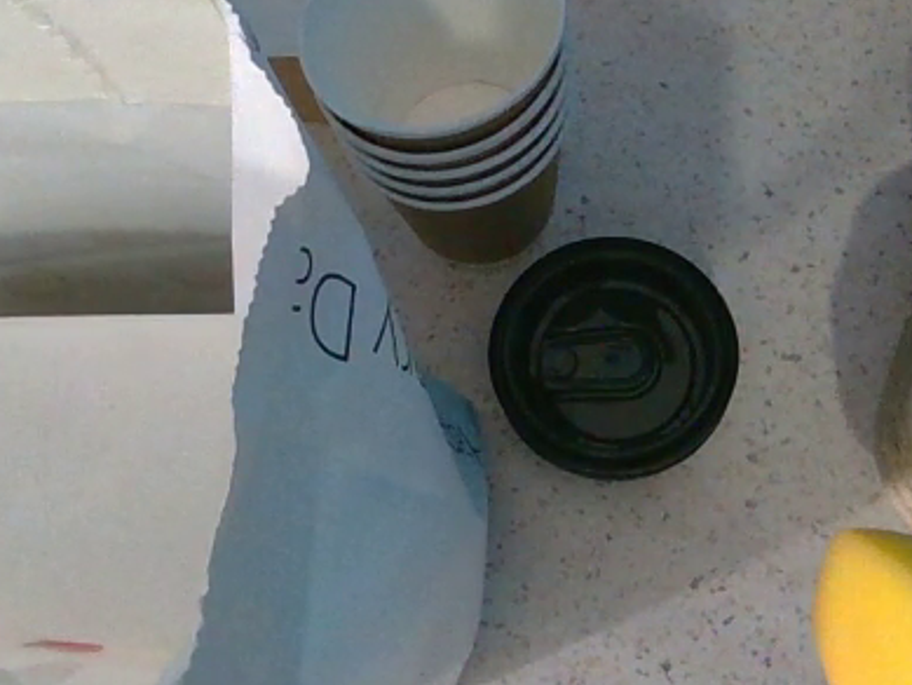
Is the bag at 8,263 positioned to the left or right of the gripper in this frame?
Left, judging by the image.
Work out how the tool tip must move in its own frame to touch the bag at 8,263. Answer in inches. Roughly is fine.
In the end effector's frame, the offset from the fingertips to the bag at 8,263 is 5 in to the left, 3 in down and 9 in forward.
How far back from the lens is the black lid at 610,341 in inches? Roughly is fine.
The depth is 14 in.
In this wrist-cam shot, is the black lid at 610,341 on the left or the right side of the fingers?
right
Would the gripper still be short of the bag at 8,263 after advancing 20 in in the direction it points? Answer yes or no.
no
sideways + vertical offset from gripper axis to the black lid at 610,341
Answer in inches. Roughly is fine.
It's 3 in to the right and 5 in down.
